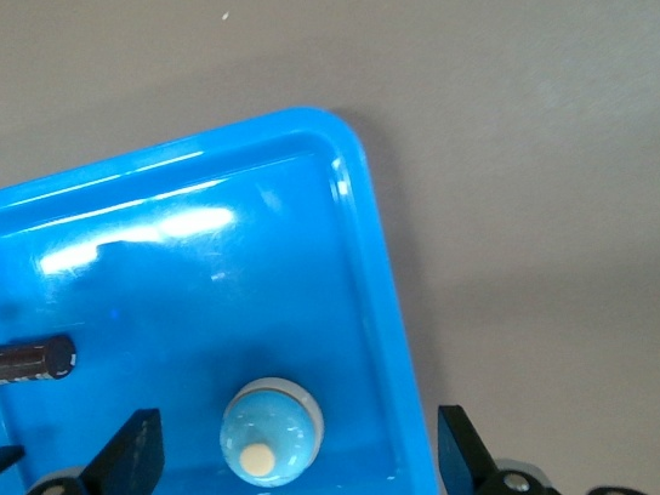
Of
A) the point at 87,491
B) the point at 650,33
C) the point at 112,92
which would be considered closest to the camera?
the point at 87,491

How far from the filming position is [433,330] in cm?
28.8

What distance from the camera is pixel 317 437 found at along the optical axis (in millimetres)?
290

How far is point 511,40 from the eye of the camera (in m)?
0.261

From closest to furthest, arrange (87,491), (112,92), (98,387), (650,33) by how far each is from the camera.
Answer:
(87,491), (650,33), (112,92), (98,387)

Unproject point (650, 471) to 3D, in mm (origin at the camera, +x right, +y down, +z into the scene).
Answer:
(191, 133, 277)

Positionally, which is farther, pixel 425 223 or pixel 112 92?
pixel 112 92

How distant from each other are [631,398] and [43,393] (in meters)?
0.391

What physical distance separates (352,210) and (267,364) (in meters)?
0.121

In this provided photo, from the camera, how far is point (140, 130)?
30.5cm

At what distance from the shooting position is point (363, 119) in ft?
0.918

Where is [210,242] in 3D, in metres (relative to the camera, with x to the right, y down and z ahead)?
(-0.077, -0.003, 0.303)

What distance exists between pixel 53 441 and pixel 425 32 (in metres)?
0.378

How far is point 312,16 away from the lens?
0.910ft

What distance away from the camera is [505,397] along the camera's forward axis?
0.939ft

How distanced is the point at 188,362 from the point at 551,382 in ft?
0.758

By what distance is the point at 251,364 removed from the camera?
309mm

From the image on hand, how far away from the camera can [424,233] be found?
0.925ft

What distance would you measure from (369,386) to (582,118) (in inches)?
7.92

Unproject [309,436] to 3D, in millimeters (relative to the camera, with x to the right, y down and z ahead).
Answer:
(-12, 113, 281)

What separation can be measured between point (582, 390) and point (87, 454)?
33.9cm

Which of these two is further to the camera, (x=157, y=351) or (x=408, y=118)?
(x=157, y=351)

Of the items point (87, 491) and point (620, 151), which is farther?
point (620, 151)
